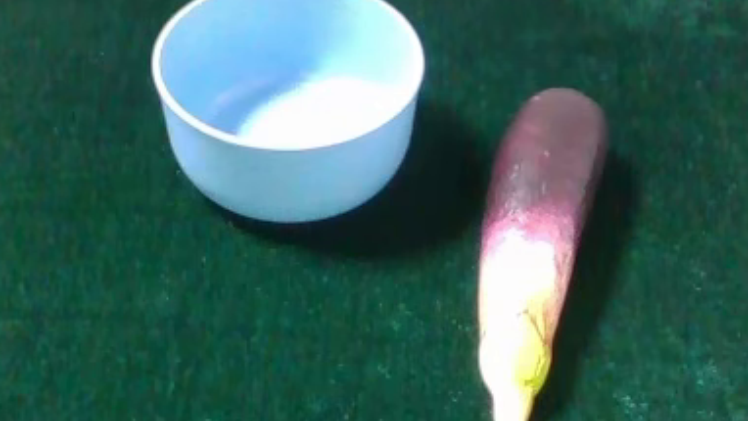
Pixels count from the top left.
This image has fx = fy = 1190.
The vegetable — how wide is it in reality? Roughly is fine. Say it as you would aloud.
Four centimetres
